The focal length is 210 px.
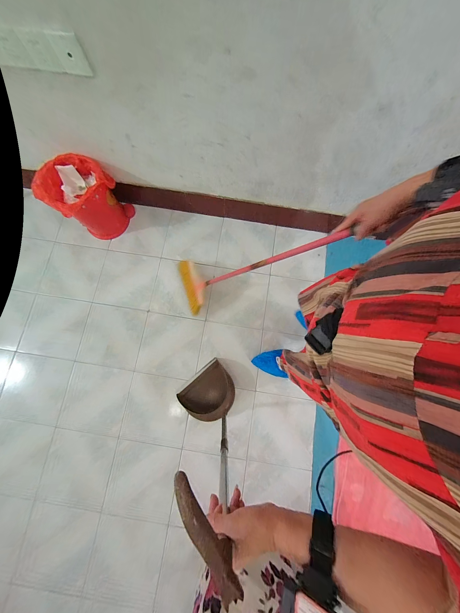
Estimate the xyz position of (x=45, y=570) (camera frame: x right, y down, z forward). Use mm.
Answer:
(-779, 1111, 906)

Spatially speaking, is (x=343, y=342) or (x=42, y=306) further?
(x=42, y=306)

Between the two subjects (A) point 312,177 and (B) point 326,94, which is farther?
(A) point 312,177

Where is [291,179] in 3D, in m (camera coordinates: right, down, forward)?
(0.265, -0.549, 0.931)

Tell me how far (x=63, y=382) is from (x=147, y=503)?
2.292ft

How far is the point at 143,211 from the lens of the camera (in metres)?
1.234

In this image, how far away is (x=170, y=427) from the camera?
1.011 m

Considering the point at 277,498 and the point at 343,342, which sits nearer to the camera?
the point at 343,342

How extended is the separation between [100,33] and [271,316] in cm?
111.5

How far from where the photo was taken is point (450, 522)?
135mm

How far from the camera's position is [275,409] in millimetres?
1020

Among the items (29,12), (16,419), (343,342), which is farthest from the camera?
(16,419)

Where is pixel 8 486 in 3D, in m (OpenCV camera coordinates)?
(-0.990, 0.805, 0.961)

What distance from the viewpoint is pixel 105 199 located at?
3.276 feet

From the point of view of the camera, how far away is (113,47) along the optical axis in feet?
1.961

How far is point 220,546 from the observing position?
0.828ft

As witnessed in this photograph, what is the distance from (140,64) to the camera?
62.7 centimetres

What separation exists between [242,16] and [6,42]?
2.262 feet

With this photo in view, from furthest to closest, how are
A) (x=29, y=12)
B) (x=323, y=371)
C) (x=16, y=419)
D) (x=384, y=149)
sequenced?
1. (x=16, y=419)
2. (x=384, y=149)
3. (x=29, y=12)
4. (x=323, y=371)

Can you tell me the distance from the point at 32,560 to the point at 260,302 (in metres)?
1.501

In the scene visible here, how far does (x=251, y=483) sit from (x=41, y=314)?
1.367 meters

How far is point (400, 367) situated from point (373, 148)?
0.920 meters

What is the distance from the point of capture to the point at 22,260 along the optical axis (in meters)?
1.194
